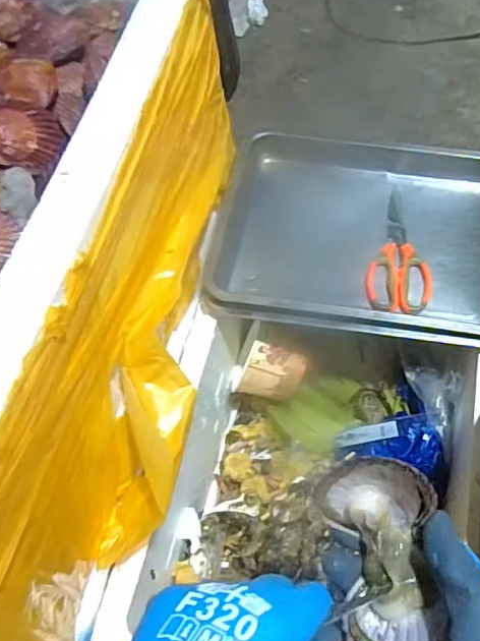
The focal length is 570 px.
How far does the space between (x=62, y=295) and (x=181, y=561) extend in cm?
43.5

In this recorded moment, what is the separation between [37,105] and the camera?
56.6cm

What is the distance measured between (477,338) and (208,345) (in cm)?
33.1

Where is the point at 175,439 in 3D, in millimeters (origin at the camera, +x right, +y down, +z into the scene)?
(-55, 112, 534)

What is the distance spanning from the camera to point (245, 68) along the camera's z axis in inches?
55.34

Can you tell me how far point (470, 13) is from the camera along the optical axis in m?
1.409

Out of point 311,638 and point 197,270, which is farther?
point 197,270

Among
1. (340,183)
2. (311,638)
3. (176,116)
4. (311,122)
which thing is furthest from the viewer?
(311,122)

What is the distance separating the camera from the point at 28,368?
1.354 feet

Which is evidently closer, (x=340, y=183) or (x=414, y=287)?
(x=414, y=287)

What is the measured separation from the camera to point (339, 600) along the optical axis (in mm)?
355

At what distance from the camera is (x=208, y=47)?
64.6 centimetres

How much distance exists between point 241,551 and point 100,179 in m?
0.466

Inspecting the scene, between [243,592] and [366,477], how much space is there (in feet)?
0.344

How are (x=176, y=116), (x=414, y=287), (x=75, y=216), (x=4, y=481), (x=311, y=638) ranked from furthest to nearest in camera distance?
(x=414, y=287), (x=176, y=116), (x=75, y=216), (x=4, y=481), (x=311, y=638)

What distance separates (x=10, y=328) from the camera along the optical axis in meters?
0.412

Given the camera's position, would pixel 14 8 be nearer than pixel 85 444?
No

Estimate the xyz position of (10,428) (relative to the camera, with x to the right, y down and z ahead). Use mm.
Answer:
(-146, 74, 401)

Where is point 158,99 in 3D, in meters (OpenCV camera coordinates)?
(-0.065, -0.191, 0.545)

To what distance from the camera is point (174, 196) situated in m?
0.601

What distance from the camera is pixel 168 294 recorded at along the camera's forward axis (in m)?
0.572

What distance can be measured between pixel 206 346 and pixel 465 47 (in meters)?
1.082

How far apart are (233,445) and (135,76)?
0.521 m
